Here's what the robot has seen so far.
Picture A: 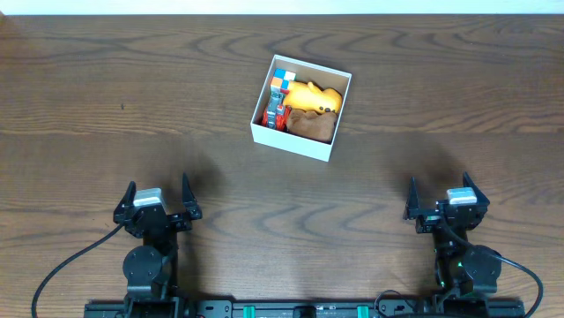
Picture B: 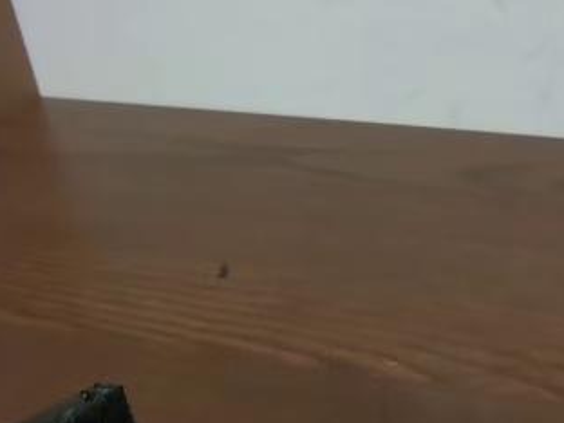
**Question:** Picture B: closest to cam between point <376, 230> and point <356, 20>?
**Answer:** Should be point <376, 230>.

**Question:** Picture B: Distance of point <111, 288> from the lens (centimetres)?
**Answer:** Approximately 42.1 centimetres.

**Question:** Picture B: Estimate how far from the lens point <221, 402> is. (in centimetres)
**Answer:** 32.1 centimetres, roughly.

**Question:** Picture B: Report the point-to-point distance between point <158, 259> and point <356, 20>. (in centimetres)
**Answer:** Around 30.6 centimetres, point to point.

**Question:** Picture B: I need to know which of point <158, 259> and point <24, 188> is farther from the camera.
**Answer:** My answer is point <24, 188>.

